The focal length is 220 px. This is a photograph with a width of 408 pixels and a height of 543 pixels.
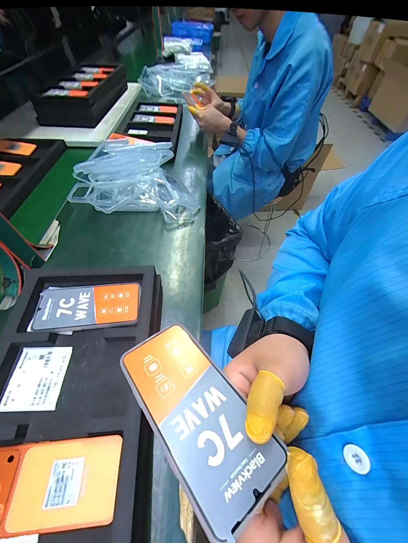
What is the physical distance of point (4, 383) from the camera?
1.019 feet

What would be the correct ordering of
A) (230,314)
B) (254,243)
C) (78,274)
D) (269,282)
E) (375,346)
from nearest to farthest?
(375,346) < (269,282) < (78,274) < (230,314) < (254,243)

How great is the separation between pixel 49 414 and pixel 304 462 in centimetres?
31.3

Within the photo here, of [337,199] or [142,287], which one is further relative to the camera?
[142,287]

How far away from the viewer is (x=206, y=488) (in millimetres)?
158

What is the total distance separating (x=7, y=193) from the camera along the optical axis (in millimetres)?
625

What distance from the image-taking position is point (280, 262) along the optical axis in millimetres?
357

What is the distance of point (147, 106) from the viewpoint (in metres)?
1.015

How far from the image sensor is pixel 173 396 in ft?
0.667

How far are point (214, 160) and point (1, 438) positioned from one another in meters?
1.324

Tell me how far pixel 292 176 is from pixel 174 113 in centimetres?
63.5

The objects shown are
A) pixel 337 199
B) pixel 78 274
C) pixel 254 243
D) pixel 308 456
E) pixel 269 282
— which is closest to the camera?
pixel 308 456

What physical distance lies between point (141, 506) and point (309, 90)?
1.039 metres

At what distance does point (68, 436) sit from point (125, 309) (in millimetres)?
176

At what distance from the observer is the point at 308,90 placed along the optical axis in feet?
2.318

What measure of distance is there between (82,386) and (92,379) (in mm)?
15

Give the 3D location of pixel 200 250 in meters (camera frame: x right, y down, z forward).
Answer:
(-0.008, -0.052, 0.535)

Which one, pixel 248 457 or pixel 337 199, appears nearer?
pixel 248 457

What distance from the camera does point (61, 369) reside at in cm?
32.4

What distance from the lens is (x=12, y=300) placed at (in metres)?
0.435

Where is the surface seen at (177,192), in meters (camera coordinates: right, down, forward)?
(-0.073, -0.220, 0.609)

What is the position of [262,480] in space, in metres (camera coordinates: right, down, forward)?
(0.043, 0.153, 0.161)

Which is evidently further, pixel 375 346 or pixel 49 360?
pixel 49 360
